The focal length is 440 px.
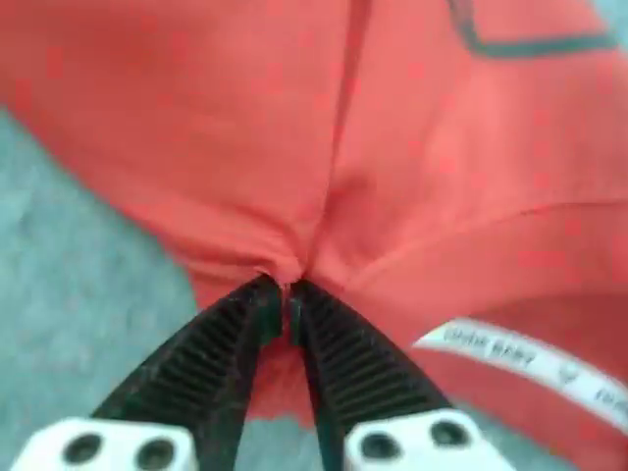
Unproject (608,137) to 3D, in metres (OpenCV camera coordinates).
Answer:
(0.083, -0.025, 0.123)

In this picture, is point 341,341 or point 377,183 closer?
point 341,341

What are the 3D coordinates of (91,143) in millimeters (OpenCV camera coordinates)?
(-57, -23, 119)

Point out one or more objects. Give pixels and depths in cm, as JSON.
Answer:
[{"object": "white printed strip", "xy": [520, 358], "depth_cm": 14.0}]

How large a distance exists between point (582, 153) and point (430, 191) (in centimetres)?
4.3

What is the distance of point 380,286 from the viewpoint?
131 millimetres

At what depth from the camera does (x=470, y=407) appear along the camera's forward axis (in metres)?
0.145

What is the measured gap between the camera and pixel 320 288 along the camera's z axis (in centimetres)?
12.4

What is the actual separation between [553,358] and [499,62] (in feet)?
0.300

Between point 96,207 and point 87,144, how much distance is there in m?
0.020

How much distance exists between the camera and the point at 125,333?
5.57 inches

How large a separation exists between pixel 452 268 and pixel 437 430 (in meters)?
0.062

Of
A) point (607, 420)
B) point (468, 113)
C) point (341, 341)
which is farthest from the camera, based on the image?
point (607, 420)

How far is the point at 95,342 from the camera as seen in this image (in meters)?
0.142

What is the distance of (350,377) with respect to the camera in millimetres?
92

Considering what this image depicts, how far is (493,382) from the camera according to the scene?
14.2 cm

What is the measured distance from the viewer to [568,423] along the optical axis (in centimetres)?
14.7

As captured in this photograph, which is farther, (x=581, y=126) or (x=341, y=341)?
(x=581, y=126)
